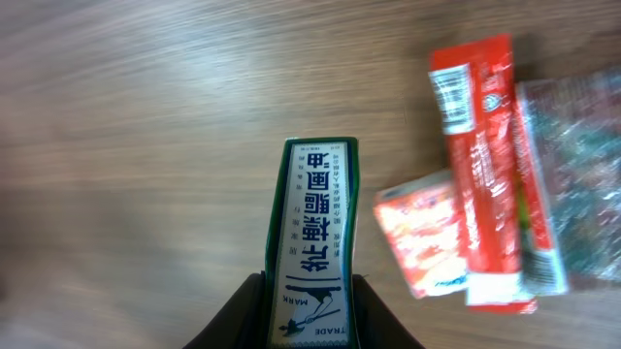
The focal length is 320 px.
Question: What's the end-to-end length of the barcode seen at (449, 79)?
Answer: About 3.4 cm.

